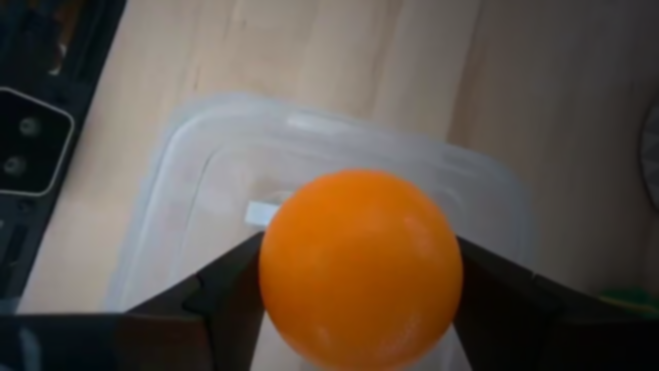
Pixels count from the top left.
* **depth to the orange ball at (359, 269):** 0.075 meters
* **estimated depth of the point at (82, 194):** 0.177 meters
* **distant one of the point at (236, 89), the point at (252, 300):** the point at (236, 89)
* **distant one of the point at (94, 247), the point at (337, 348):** the point at (94, 247)
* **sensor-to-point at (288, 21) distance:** 0.194 meters
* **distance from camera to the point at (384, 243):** 0.075 meters
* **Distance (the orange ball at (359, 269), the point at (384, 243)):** 0.008 meters
